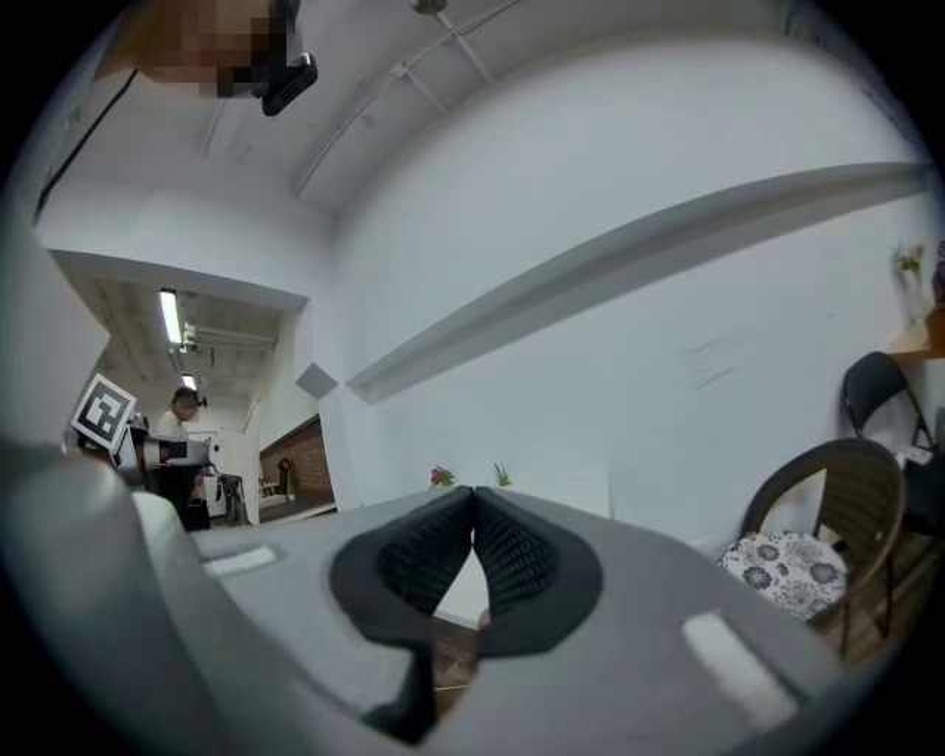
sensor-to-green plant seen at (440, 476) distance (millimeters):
909
